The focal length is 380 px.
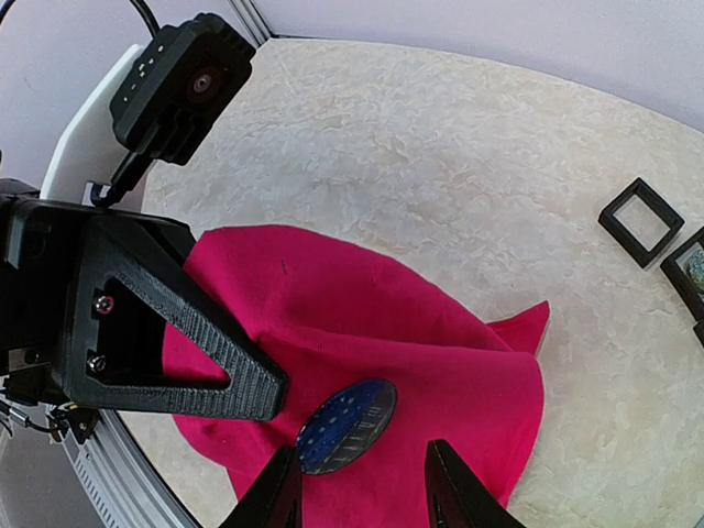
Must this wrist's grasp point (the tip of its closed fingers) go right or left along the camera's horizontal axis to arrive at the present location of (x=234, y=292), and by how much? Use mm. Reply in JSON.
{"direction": "left", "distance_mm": 34}

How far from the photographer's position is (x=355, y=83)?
527mm

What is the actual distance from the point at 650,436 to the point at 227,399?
1.108ft

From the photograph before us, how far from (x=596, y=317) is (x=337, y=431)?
0.288 metres

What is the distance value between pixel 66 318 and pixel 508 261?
1.129 ft

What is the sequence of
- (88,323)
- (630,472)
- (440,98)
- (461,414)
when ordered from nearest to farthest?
(88,323) → (461,414) → (630,472) → (440,98)

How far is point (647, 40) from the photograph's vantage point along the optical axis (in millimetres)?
288

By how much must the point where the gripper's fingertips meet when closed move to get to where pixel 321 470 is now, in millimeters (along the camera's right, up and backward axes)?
(-13, -18, -22)

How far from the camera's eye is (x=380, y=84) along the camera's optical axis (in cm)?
50.8

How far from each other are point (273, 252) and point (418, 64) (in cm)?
50.4

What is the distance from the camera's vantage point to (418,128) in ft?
1.463

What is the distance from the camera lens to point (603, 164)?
34.4cm

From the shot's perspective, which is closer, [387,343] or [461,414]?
[387,343]

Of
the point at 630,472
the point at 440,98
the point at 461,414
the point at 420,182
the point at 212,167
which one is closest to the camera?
the point at 461,414

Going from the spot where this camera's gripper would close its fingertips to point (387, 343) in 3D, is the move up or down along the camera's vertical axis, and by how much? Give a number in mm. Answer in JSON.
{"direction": "up", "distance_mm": 27}

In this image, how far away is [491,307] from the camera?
329 millimetres

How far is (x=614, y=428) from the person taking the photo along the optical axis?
0.805 ft

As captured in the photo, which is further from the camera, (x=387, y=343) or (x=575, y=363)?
(x=575, y=363)

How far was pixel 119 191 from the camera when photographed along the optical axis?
0.123 m

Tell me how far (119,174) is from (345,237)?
30.6 centimetres

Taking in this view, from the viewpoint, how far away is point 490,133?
40.8cm

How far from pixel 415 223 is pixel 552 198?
0.151 m

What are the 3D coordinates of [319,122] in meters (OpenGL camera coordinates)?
(-0.051, 0.205, -0.512)

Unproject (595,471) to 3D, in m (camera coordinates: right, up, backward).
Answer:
(0.202, -0.173, -0.237)

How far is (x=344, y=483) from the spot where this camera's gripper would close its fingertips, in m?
0.049

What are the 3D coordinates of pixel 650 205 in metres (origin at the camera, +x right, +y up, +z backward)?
(0.307, 0.062, -0.302)

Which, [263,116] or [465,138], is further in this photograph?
[263,116]
